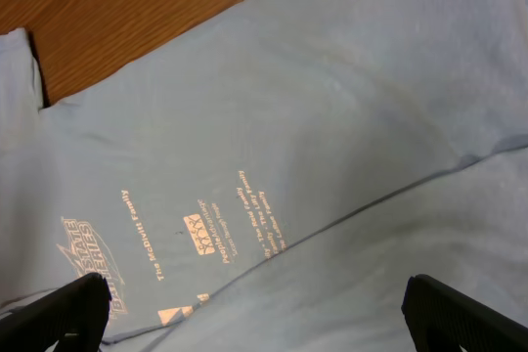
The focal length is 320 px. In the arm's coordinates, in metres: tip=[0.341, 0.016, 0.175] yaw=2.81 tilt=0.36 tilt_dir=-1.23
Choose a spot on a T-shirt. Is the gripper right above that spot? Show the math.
T-shirt: pixel (314, 104)
Going straight down, the gripper lands at: (306, 185)
Offset right in the image ≈ 0.004 m
Offset up in the image ≈ 0.067 m
Image right, in the arm's axes = (cos(yaw), sin(yaw)) = (cos(2.81), sin(2.81)) = (-0.946, 0.326)
Image up, in the arm's axes = (-sin(yaw), cos(yaw)) = (-0.326, -0.946)
Move = offset right × image right + offset up × image up = 0.004 × (-0.946, 0.326) + 0.067 × (-0.326, -0.946) = (-0.026, -0.062) m
Target = tip + move = (0.341, 0.016) + (-0.026, -0.062) = (0.315, -0.046) m
Distance to move = √((-0.026)² + (-0.062)²) = 0.067 m
Lined up (within 0.02 m)? 0.067 ≥ 0.02, so no
